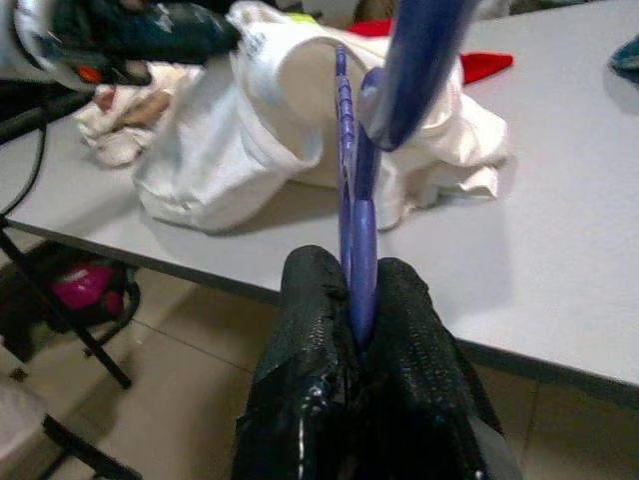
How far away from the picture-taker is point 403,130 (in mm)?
60

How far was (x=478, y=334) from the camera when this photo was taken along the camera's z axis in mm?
201

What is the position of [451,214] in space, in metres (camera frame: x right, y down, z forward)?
(0.092, -0.017, 0.280)

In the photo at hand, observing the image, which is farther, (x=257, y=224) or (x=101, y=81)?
(x=257, y=224)

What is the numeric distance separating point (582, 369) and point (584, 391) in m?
0.011

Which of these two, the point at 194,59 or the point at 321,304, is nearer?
the point at 321,304

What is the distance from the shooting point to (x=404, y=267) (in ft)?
0.265

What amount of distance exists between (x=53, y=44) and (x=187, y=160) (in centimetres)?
10.9

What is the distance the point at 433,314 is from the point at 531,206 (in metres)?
0.236

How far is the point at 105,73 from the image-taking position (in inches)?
9.55

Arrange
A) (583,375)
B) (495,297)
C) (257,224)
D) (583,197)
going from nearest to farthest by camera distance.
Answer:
(583,375) < (495,297) < (583,197) < (257,224)

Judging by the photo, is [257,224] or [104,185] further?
[104,185]

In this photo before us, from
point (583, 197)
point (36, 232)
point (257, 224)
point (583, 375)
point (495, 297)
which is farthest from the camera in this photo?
point (36, 232)

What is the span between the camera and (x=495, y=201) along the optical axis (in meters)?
0.281

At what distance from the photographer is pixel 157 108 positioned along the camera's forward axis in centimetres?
55.1

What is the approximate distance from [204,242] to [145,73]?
0.130 meters

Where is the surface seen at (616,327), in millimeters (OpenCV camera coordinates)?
(137, 40, 187)

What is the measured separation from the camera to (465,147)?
0.280m

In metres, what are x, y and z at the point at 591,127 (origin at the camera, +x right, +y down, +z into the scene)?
(0.224, -0.093, 0.332)

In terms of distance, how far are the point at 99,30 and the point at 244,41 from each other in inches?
3.17

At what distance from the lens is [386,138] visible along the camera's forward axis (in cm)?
6.2

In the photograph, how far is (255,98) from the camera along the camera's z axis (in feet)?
0.746

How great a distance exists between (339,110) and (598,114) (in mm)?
297
